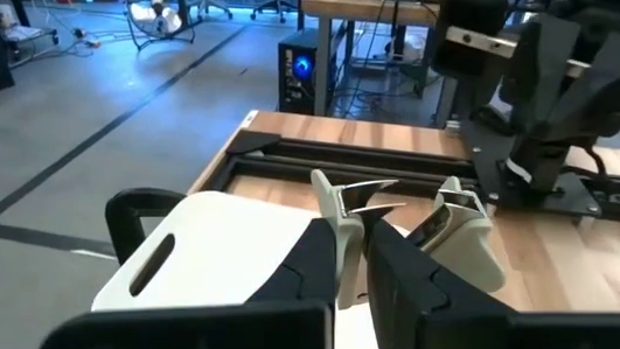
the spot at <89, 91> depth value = 262.2 centimetres
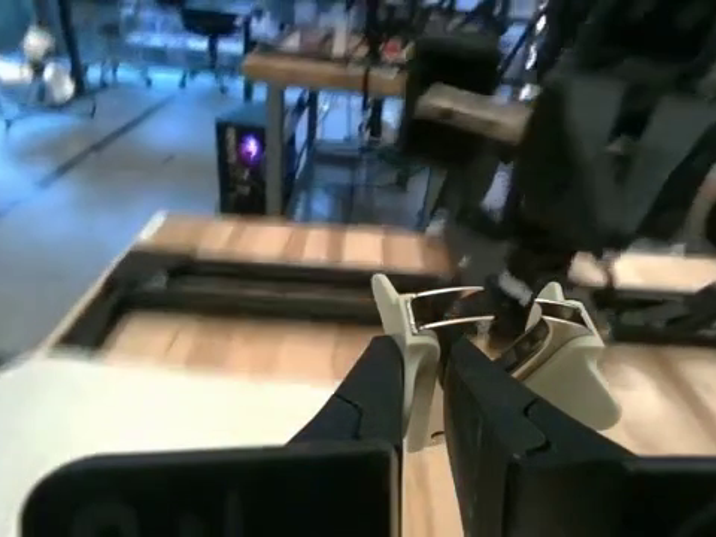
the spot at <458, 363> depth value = 8.9 centimetres
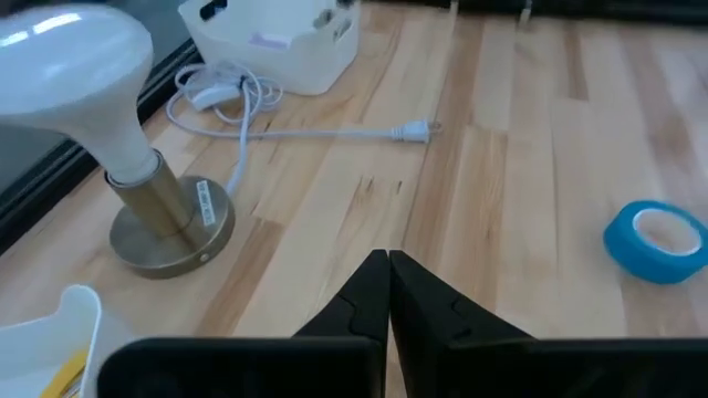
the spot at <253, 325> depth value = 25.6 centimetres
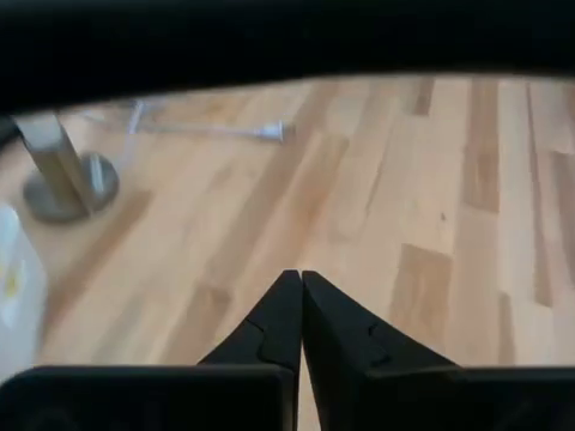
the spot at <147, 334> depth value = 31.8 centimetres
